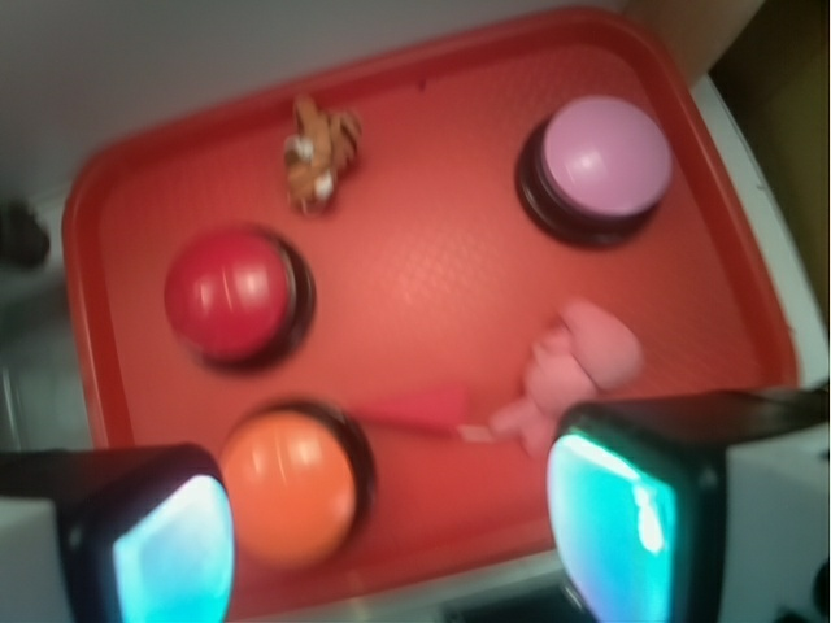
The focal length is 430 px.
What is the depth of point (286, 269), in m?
0.237
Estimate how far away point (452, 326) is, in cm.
24.9
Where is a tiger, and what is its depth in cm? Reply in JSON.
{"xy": [317, 153], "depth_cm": 23.5}
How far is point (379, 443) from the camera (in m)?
0.240
